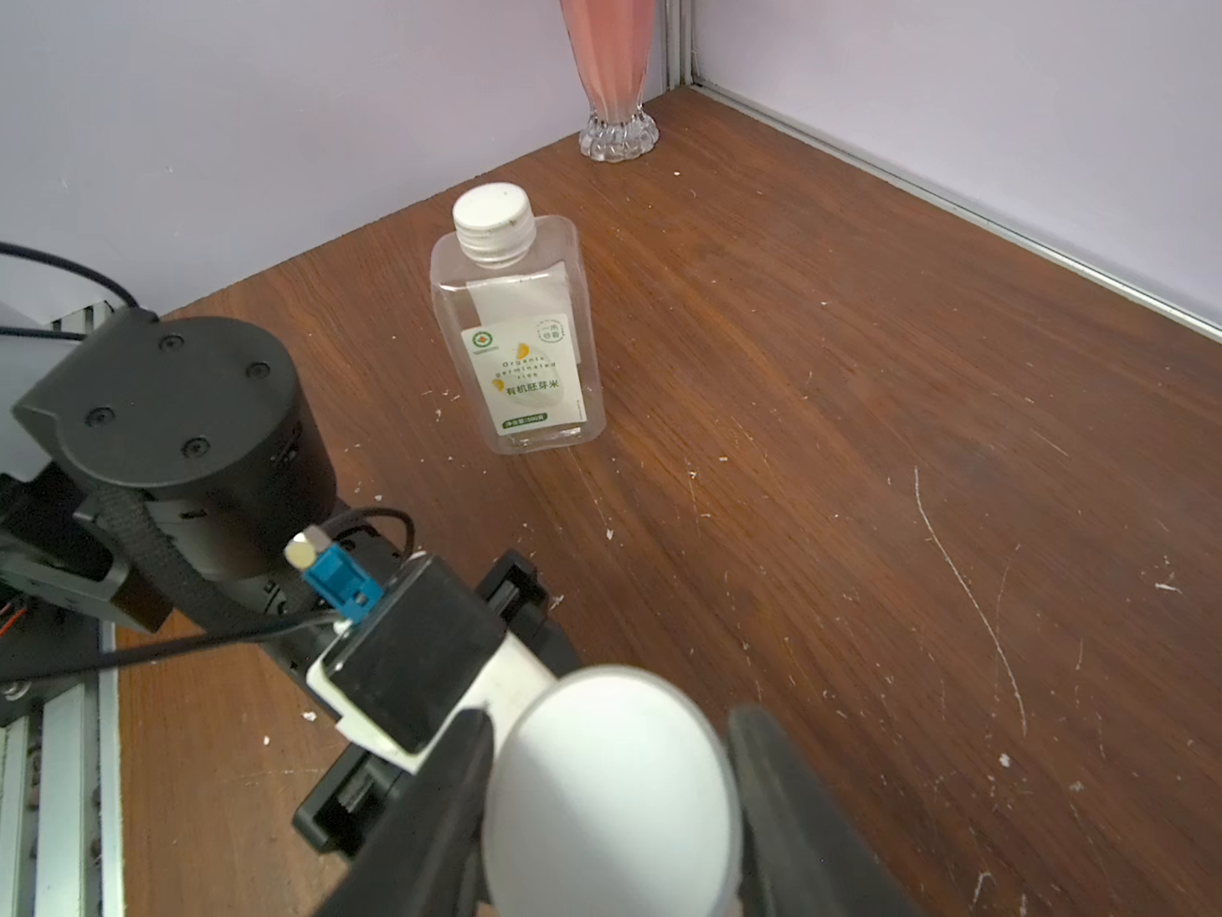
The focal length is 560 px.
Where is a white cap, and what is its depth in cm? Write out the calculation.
Pixel: (495, 224)
Edges: (486, 185), (503, 262)
Size in pixels = √((503 − 486)² + (262 − 185)²) = 79 px
Physical size ≈ 4.1 cm
Depth = focal length × physical size / size in pixels = 560 × 4.1 / 79 = 29.1 cm
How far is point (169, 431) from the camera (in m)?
0.154
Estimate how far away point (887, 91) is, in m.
0.534
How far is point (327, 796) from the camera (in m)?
0.181
